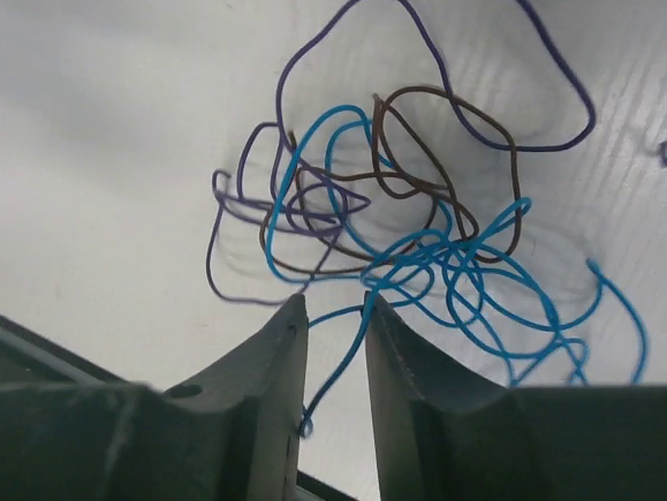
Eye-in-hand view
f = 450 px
**Question:** Report the depth value at the spot at (x=186, y=387).
**Answer:** Estimated at 3 inches.

**Question:** I'm trying to figure out if the spot at (x=199, y=278) or the spot at (x=432, y=252) is closer to the camera. Which?
**Answer:** The spot at (x=432, y=252) is nearer the lens.

**Question:** Compare the spot at (x=237, y=83) with the spot at (x=81, y=314): which one is closer to the camera?
**Answer:** It's the spot at (x=237, y=83).

**Question:** Could you estimate how far the spot at (x=131, y=370) is from the camera?
**Answer:** Maybe 11 inches.

**Question:** how about the spot at (x=603, y=81), is it farther than 9 inches from the camera
**Answer:** No.

